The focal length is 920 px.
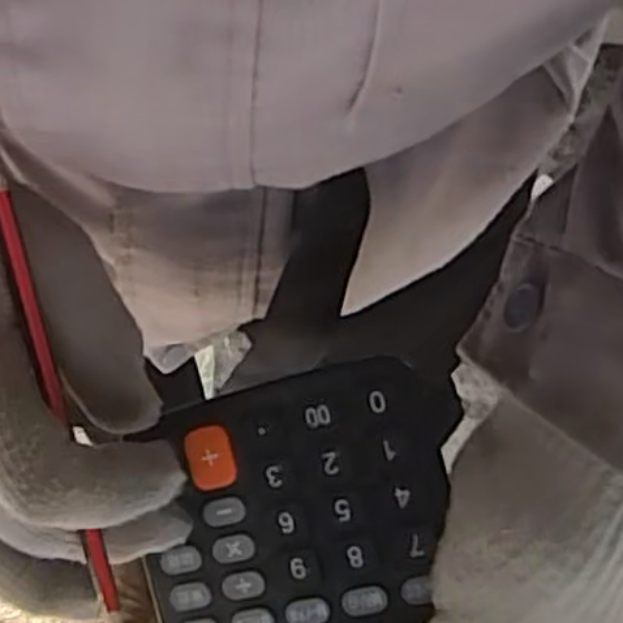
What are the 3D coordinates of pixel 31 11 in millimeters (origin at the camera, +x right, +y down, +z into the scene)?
(-61, -64, 204)

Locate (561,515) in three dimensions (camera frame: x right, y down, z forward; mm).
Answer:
(72, 59, 264)

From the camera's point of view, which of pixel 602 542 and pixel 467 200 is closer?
pixel 602 542

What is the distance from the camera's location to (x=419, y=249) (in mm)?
423

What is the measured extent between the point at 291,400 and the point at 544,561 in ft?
0.345

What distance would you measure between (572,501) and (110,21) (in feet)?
0.579

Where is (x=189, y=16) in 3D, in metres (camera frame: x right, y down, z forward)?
(-0.026, -0.061, 0.200)

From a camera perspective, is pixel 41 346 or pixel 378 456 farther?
pixel 378 456

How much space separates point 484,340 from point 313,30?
0.503ft

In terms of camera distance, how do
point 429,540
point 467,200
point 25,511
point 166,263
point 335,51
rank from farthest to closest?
point 467,200 → point 166,263 → point 429,540 → point 25,511 → point 335,51

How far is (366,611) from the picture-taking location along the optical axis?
1.030 ft

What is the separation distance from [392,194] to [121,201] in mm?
107

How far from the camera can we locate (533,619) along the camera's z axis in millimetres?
266

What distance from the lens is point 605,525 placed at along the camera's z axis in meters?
0.262

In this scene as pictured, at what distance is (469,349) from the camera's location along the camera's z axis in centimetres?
32.7

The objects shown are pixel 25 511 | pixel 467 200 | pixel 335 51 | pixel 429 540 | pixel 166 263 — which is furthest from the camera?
pixel 467 200

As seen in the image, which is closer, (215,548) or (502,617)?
(502,617)

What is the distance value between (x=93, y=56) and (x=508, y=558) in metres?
0.175

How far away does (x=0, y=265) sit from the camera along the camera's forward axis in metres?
0.276

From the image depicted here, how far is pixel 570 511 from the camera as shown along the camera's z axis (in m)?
0.263

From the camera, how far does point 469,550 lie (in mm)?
275

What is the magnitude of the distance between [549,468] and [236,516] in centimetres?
11.7

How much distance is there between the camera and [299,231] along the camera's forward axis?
14.54 inches
